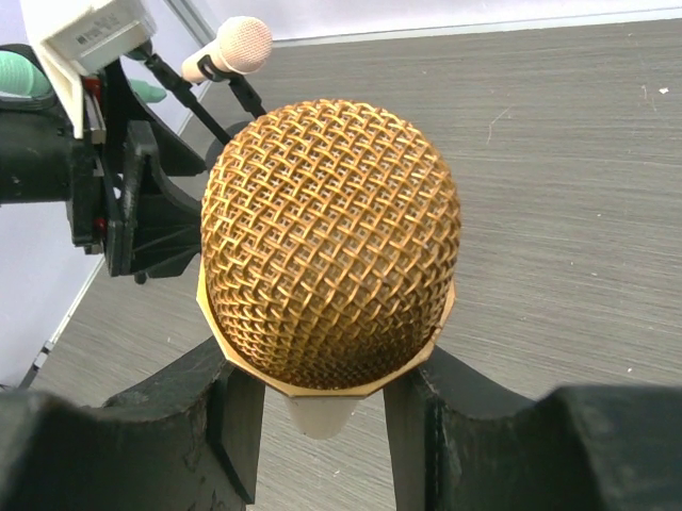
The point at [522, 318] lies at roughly 43.5 cm from the camera.
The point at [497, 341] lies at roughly 43.6 cm from the camera.
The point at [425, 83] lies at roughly 63.3 cm from the camera.
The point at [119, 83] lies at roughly 28.1 cm from the camera.
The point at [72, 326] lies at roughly 70.2 cm from the camera.
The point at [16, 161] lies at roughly 22.8 cm from the camera.
